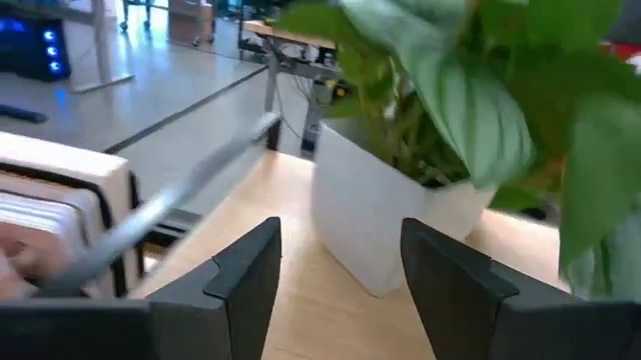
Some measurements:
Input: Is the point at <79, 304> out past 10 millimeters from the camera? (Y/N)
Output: Y
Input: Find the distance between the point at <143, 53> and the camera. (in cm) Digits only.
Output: 392.1
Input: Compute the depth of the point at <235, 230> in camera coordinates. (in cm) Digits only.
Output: 18.1
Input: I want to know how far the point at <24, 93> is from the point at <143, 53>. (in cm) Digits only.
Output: 174.3
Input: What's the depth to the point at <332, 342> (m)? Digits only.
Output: 0.132
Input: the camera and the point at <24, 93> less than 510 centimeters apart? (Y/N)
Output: Y
